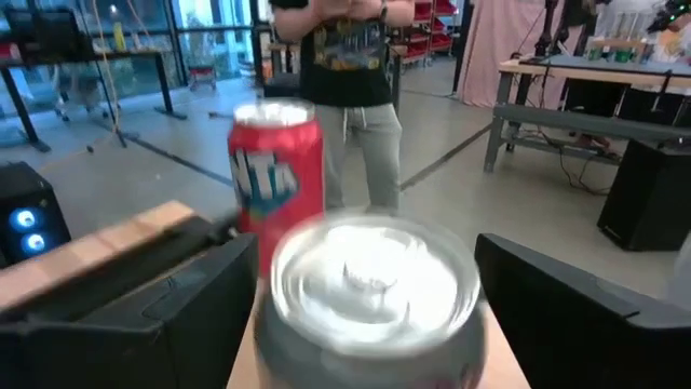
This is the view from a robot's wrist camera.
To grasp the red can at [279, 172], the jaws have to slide left.
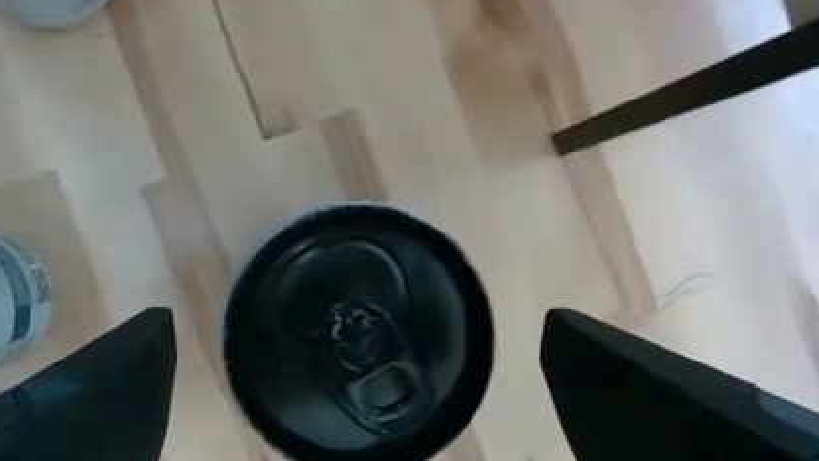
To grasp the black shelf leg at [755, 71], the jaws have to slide right.
